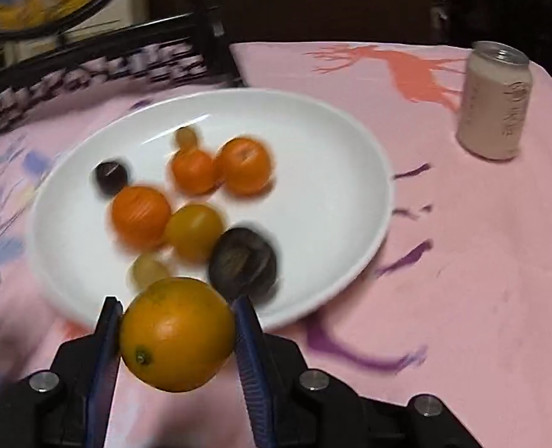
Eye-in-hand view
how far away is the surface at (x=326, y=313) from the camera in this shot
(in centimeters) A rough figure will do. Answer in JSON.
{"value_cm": 22}
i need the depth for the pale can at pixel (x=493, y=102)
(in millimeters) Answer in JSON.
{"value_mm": 268}
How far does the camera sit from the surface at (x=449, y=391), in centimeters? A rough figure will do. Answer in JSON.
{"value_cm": 17}
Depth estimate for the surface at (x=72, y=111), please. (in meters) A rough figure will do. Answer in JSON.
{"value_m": 0.42}
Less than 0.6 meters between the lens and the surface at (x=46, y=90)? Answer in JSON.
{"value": true}
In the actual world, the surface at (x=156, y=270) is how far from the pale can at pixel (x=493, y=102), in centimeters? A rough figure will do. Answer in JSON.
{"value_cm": 28}
